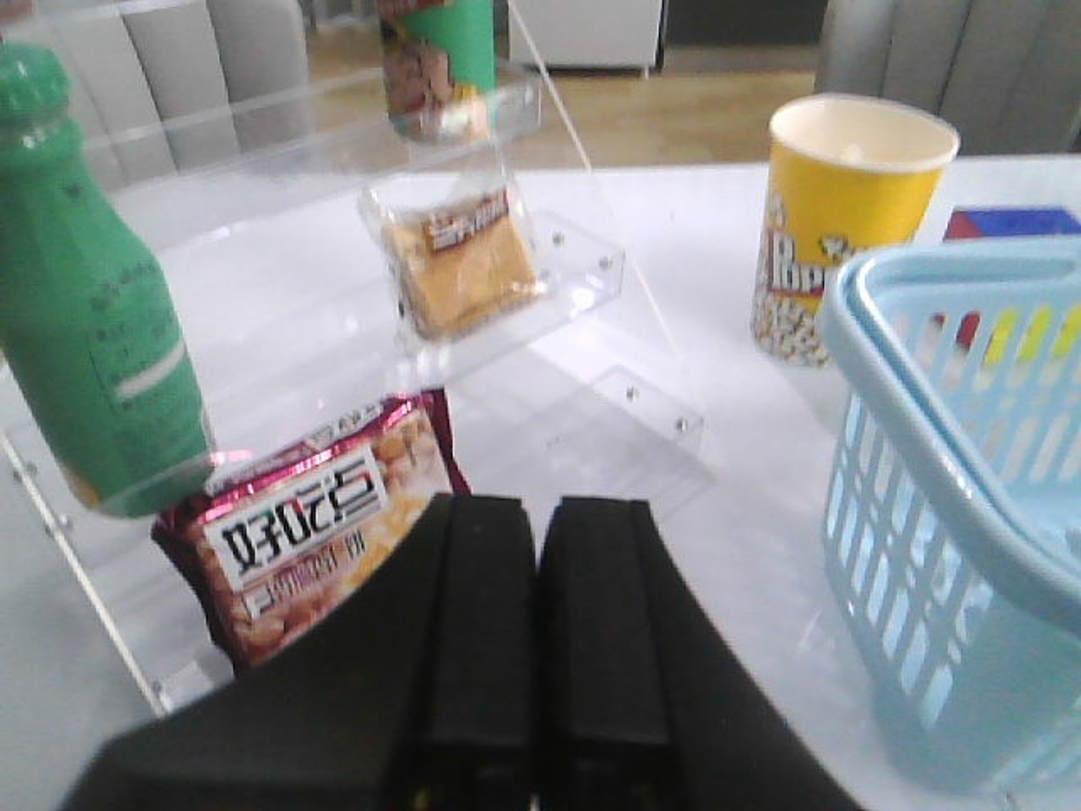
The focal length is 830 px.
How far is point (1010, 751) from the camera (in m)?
0.336
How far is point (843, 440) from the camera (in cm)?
43.1
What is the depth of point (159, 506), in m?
0.365
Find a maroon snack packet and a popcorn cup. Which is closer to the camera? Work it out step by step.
Maroon snack packet: at (279, 541), depth ≈ 36.5 cm
Popcorn cup: at (850, 201), depth ≈ 52.9 cm
Compare the depths: 36.5 < 52.9
Answer: maroon snack packet
